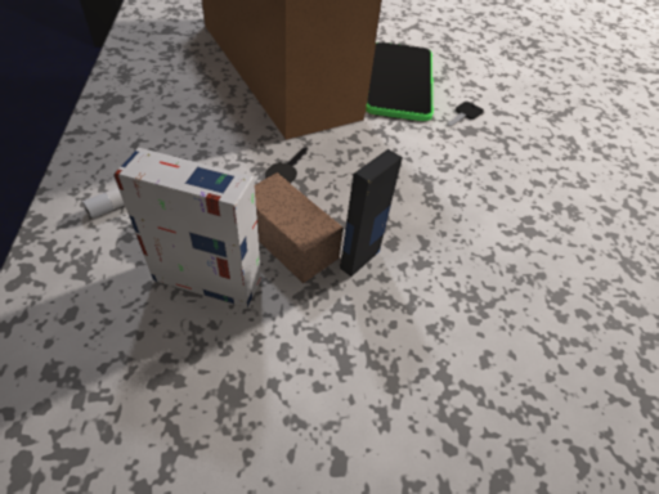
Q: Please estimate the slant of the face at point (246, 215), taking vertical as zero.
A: Around 0°
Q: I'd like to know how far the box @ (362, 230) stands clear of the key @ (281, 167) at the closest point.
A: Around 9.0 centimeters
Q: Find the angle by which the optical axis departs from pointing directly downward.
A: Around 40°
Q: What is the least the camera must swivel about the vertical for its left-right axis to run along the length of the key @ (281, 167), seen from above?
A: Around 60°
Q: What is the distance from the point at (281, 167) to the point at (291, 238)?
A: Around 11.4 centimeters
